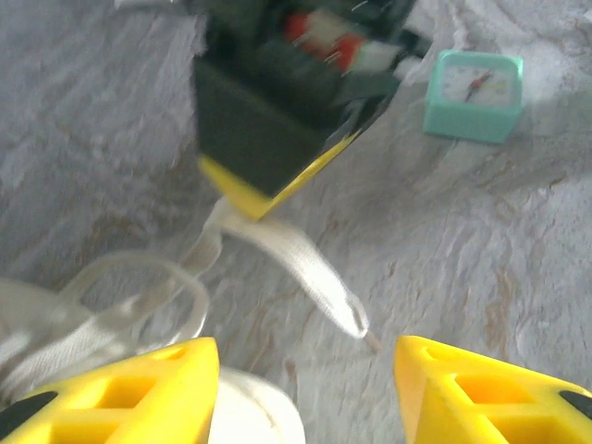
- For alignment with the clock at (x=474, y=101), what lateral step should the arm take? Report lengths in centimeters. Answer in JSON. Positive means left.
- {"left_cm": -11.9}
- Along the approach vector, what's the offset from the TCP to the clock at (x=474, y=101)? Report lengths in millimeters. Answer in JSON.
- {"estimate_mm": 199}
